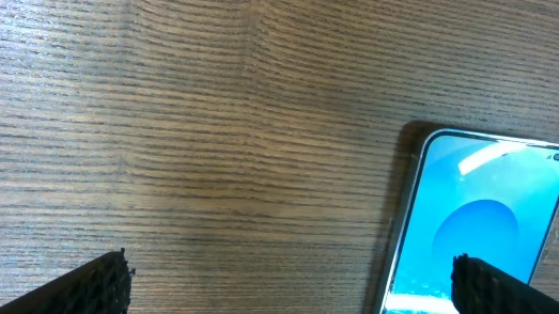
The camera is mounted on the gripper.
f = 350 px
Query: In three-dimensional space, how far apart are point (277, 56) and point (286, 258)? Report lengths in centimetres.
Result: 7.8 cm
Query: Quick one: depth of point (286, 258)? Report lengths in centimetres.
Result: 13.8 cm
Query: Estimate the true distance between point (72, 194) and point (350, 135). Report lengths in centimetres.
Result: 9.8 cm
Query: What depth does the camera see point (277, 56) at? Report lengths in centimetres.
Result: 11.7 cm
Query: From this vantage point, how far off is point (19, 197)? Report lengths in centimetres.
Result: 11.7 cm
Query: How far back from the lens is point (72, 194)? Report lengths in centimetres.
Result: 12.0 cm
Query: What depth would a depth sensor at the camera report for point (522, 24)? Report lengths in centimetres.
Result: 12.7 cm
